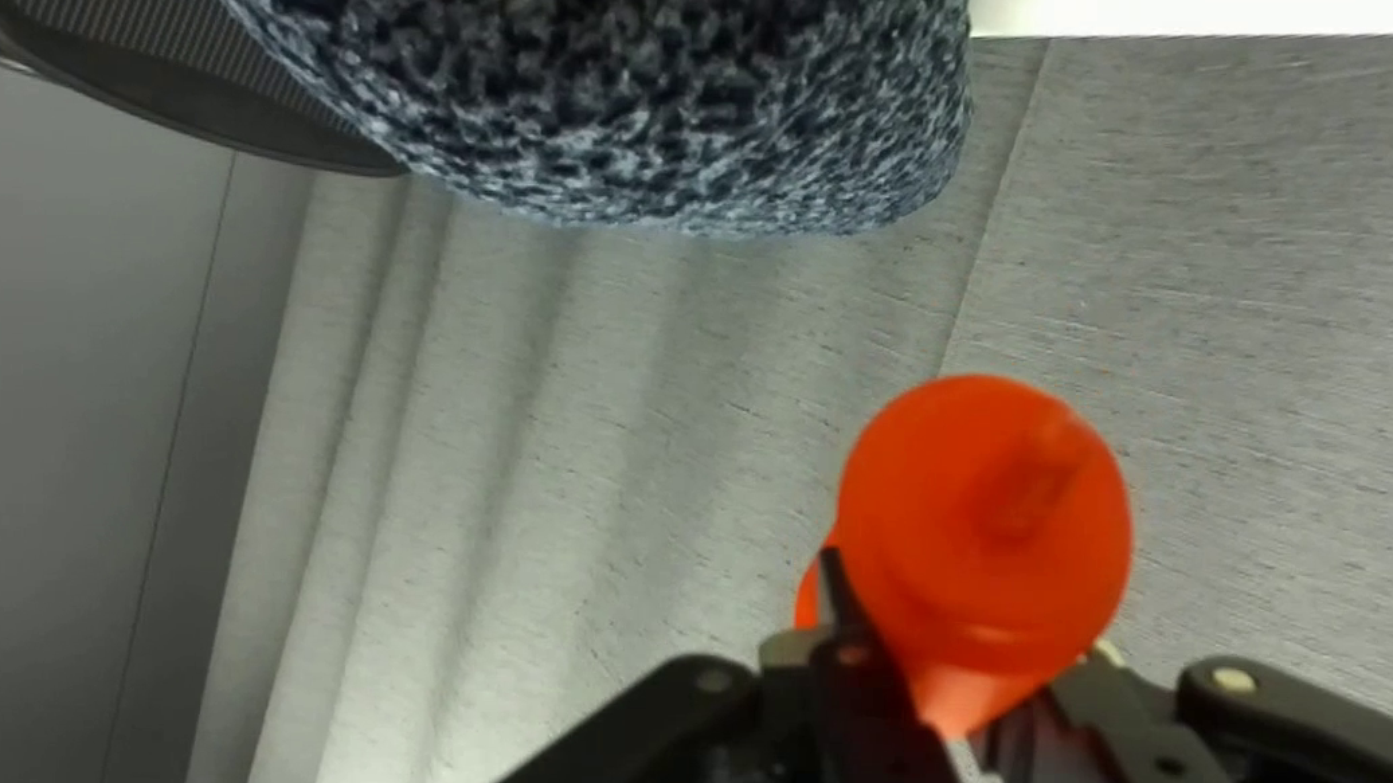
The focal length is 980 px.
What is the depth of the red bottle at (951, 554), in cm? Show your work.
Real size ≈ 3.5 cm
Edge pixels: (861, 604), (1117, 465)
Apparent size = √((1117 - 861)² + (604 - 465)²) = 291 px
Depth = focal length × real size / apparent size = 980 × 3.5 / 291 = 11.8 cm
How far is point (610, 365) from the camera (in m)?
1.182
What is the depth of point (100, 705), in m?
2.052
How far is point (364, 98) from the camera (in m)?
0.283
